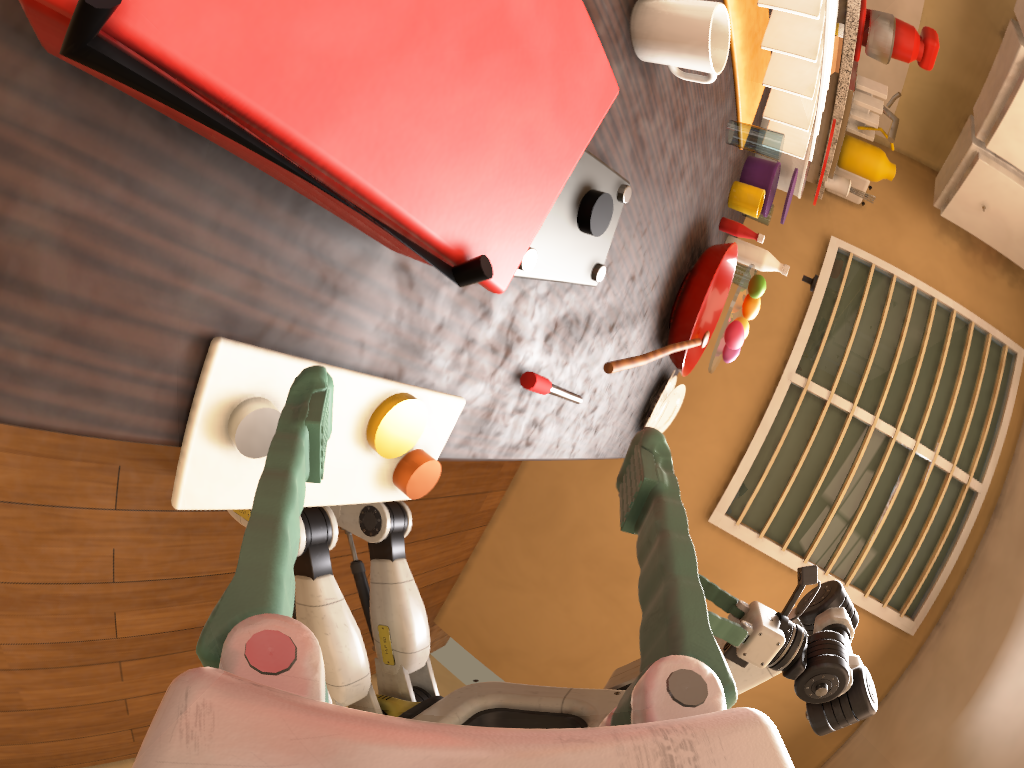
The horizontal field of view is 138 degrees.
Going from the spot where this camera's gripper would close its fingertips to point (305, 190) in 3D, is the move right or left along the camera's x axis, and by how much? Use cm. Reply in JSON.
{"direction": "left", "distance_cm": 8.9}

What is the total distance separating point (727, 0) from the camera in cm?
46.9

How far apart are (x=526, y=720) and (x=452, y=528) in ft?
5.541

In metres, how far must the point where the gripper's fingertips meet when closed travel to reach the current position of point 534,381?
0.322

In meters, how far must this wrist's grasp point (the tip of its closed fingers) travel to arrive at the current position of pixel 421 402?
0.179

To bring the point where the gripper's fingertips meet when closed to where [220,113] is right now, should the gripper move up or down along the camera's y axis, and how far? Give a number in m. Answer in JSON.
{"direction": "up", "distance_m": 0.095}

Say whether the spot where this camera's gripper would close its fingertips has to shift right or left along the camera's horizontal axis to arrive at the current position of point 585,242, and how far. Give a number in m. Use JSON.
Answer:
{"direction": "right", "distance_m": 0.092}

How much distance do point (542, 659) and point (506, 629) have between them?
0.313m

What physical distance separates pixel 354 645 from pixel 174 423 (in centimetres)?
61.2

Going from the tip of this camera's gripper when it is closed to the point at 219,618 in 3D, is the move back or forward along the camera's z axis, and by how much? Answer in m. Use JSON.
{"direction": "back", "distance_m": 0.118}

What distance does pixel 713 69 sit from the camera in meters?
0.335

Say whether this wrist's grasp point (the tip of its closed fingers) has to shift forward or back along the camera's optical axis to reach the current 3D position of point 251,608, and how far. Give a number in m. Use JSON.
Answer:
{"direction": "back", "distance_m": 0.113}

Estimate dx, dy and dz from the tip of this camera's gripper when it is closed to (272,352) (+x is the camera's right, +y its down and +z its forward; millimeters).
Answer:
(-132, -39, 54)

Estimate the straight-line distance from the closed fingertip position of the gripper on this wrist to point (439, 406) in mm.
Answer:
218

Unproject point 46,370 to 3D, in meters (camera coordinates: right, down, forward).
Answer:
(-0.229, -0.007, 0.119)

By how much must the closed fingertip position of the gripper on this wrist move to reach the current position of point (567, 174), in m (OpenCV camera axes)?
(0.044, -0.139, 0.045)

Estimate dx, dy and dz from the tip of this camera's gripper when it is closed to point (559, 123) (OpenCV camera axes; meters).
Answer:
(0.037, -0.156, 0.018)

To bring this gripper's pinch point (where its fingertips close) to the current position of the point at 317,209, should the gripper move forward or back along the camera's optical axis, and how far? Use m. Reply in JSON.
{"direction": "forward", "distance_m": 0.043}

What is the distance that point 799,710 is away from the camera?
5.062 ft

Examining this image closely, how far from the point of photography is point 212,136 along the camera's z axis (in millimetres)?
131
